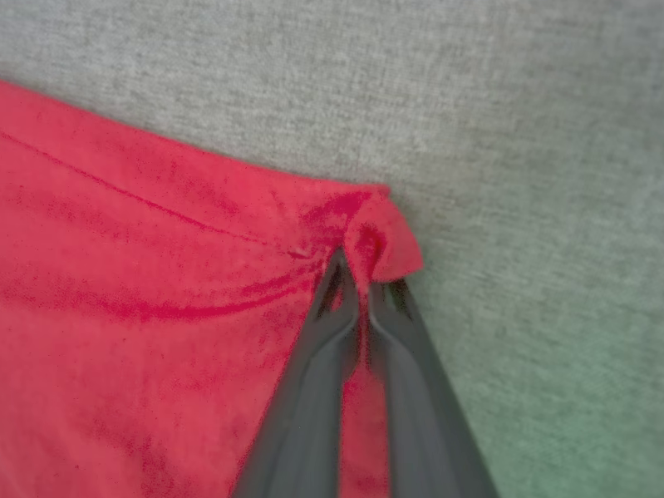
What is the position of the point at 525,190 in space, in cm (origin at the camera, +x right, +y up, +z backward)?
(3.9, 1.2, -8.0)

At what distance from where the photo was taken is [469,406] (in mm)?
89

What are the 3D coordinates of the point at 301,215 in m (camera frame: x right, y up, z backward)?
(-0.007, 0.008, -0.093)

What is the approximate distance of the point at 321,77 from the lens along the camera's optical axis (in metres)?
0.088

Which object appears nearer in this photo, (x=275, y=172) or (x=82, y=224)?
(x=275, y=172)

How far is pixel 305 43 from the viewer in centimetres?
8.8

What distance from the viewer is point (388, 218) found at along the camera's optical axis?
8.3 centimetres

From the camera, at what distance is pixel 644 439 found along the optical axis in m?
0.080

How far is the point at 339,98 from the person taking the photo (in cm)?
8.7

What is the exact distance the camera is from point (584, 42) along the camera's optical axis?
0.074m

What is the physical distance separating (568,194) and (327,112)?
0.173ft

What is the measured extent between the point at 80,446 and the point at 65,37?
0.374ft

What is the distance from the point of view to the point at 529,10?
7.6 cm

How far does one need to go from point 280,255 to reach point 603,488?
3.47 inches

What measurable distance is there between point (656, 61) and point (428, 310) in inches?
2.60

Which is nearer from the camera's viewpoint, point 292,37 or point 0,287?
point 292,37

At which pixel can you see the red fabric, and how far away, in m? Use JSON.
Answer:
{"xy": [76, 271], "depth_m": 0.115}
